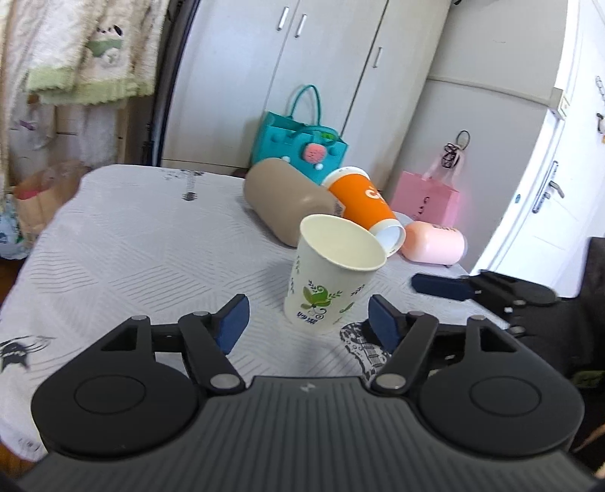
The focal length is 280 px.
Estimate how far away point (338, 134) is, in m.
1.110
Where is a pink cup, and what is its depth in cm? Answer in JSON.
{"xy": [435, 242], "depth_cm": 37.2}
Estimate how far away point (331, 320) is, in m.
0.209
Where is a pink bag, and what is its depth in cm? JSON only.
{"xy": [424, 197], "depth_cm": 104.2}
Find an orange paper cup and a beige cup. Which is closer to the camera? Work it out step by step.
Orange paper cup: at (363, 204), depth ≈ 36.2 cm
Beige cup: at (287, 201), depth ≈ 29.2 cm
Depths: 29.2 < 36.2
Closer: beige cup
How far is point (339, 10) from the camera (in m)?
0.801
